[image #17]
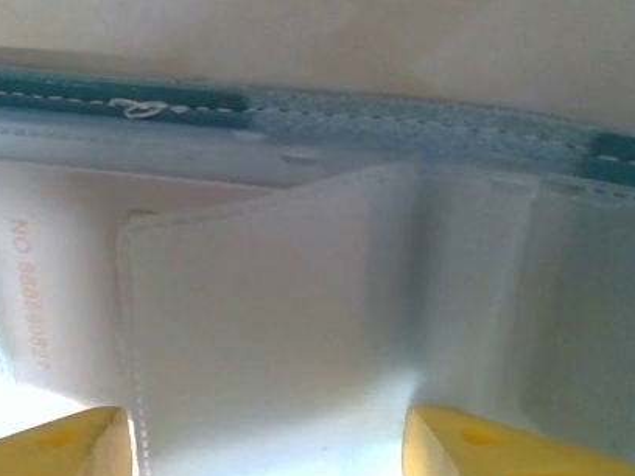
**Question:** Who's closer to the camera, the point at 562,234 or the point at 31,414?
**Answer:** the point at 562,234

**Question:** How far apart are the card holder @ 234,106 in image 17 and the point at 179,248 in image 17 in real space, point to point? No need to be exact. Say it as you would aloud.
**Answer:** twenty-one millimetres

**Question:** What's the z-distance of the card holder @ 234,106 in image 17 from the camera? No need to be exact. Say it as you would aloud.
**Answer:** eighty-two millimetres

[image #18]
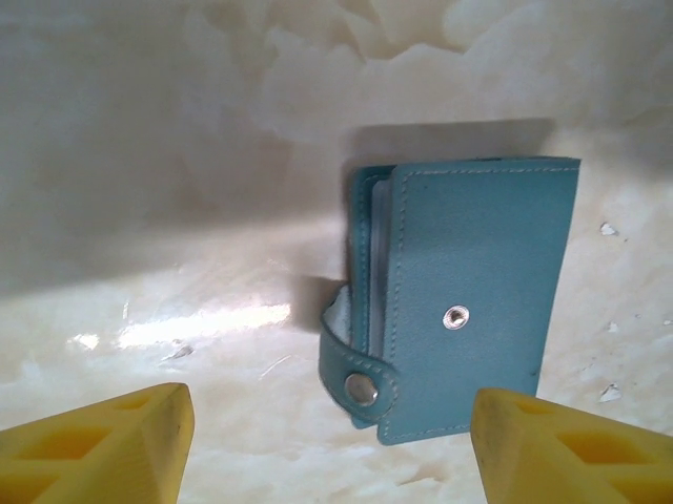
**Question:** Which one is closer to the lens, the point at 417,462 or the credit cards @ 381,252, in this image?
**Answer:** the credit cards @ 381,252

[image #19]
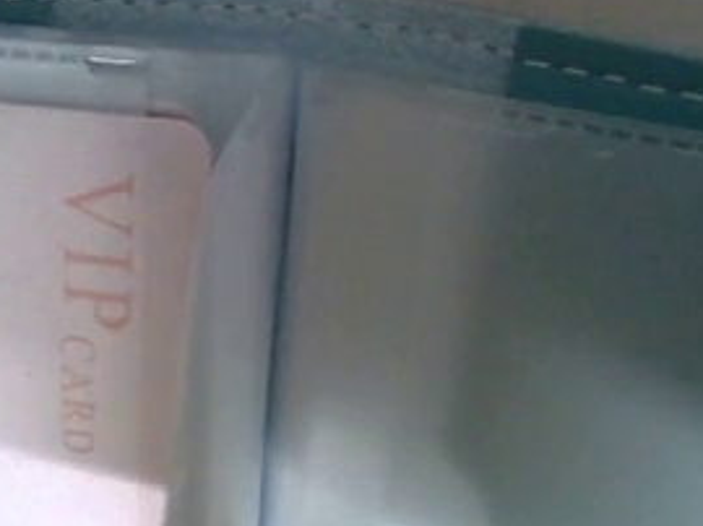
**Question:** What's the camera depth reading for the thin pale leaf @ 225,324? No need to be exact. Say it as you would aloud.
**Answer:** ninety-seven millimetres

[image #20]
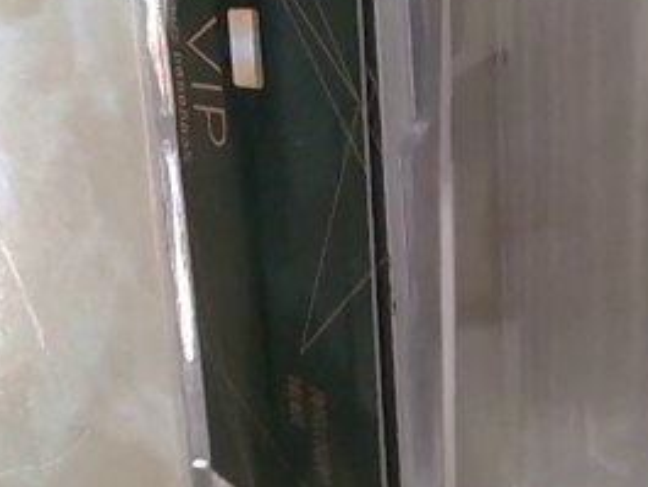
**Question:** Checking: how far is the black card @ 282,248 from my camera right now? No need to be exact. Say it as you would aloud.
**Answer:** one hundred thirty-four millimetres

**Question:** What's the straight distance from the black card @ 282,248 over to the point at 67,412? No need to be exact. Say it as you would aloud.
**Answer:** seventy-seven millimetres

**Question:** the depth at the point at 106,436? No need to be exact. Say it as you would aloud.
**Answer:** one hundred ninety millimetres

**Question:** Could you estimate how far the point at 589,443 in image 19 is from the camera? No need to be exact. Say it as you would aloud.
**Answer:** one hundred five millimetres

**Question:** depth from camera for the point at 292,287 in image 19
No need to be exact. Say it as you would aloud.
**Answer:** ninety-nine millimetres

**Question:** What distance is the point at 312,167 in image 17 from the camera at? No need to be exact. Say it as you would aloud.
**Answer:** seventy-eight millimetres

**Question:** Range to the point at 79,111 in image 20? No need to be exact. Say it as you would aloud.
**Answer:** one hundred seventy-three millimetres

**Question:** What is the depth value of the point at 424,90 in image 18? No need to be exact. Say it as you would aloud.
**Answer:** one hundred thirty-three millimetres

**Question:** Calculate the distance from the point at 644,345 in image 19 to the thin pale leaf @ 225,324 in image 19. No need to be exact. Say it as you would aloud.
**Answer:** thirty-nine millimetres

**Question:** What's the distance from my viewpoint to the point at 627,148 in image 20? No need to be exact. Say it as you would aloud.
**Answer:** one hundred fifty-eight millimetres

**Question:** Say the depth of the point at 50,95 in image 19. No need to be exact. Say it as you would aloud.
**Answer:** eighty-eight millimetres

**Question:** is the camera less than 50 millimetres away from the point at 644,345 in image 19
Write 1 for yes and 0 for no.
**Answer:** 0

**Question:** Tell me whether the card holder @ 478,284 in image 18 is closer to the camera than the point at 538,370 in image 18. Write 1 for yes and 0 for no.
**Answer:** 1

